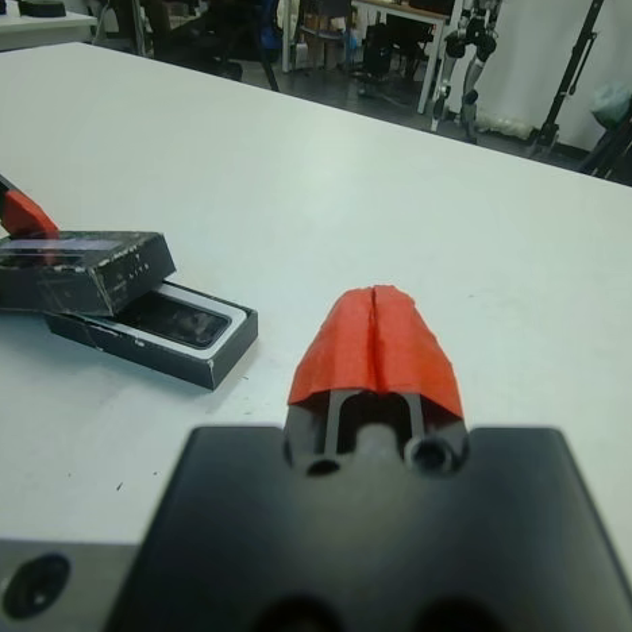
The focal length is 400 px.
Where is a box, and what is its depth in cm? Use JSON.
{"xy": [128, 343], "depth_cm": 21.0}
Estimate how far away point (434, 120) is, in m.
2.88
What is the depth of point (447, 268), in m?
0.35
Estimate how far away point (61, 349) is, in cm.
21.9
